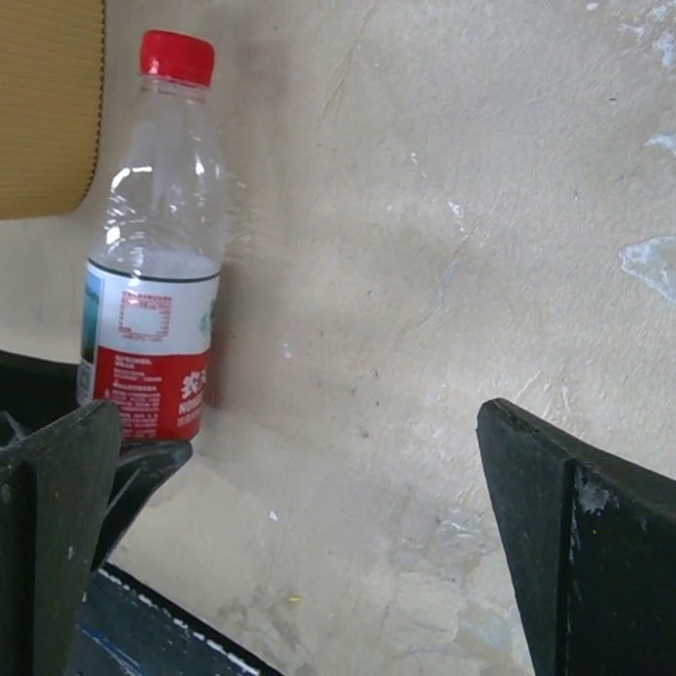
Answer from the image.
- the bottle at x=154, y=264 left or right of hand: left
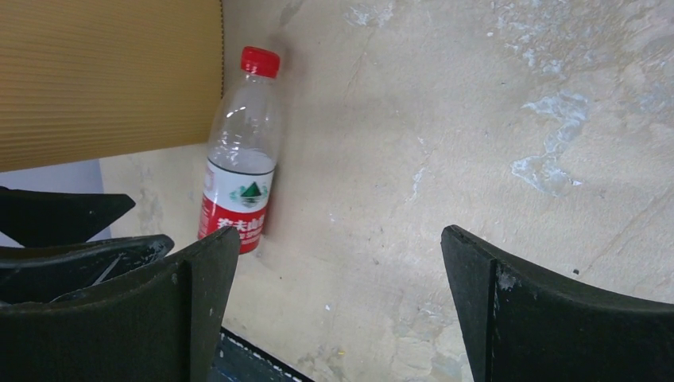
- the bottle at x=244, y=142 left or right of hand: left
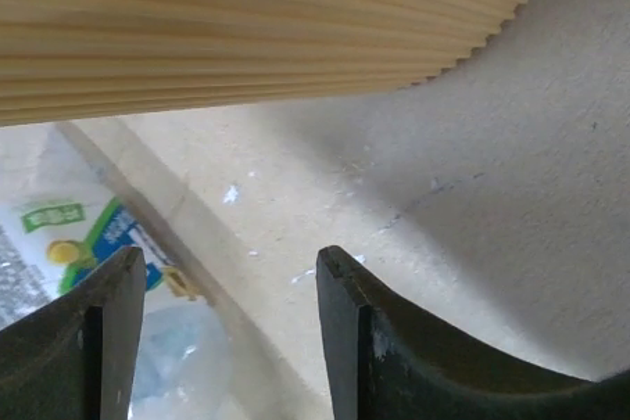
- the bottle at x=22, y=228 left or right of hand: left
